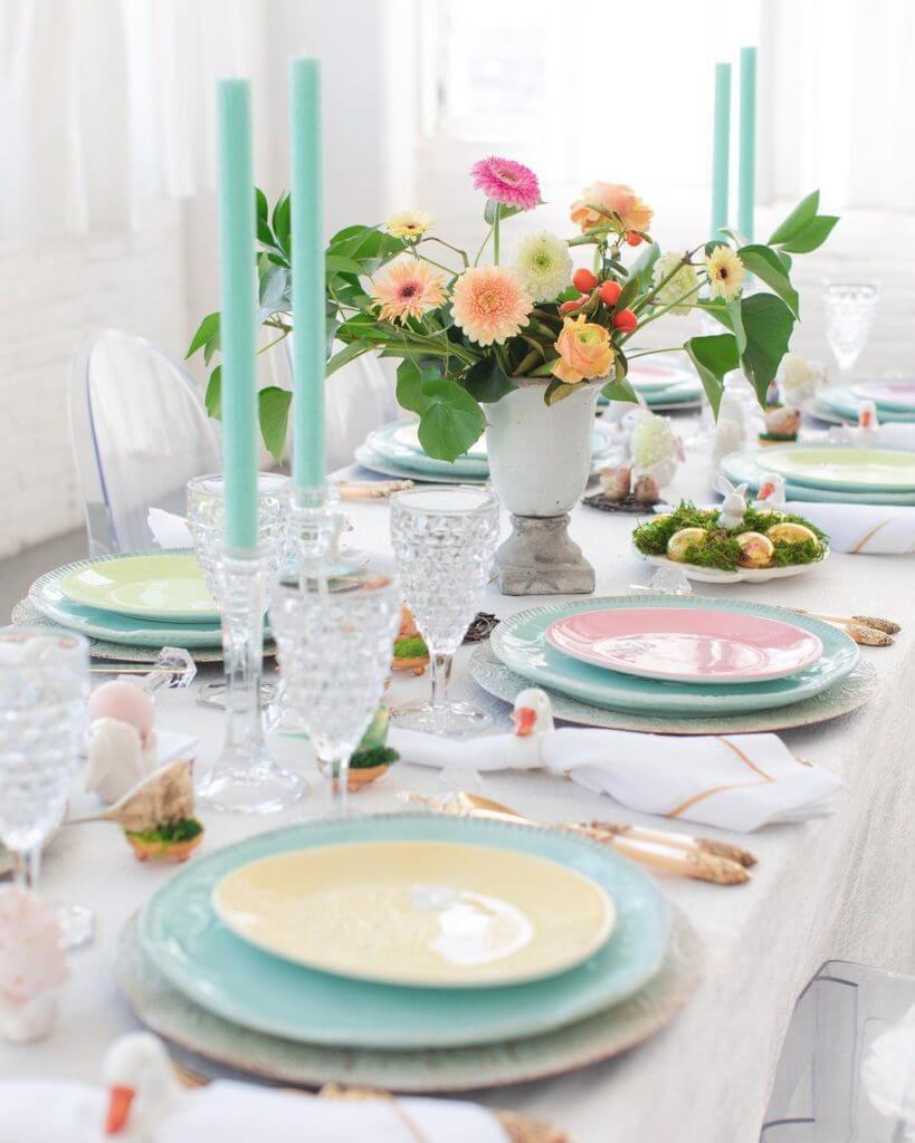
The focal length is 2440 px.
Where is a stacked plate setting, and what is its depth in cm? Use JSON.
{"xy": [408, 933], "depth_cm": 134.7}
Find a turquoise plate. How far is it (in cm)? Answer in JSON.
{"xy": [391, 1006], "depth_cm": 127.7}
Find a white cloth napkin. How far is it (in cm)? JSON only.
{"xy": [653, 771], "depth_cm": 157.8}
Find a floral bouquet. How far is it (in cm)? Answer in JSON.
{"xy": [526, 304], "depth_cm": 193.6}
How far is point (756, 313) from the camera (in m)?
2.12
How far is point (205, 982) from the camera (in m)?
1.27
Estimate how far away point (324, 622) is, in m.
1.42
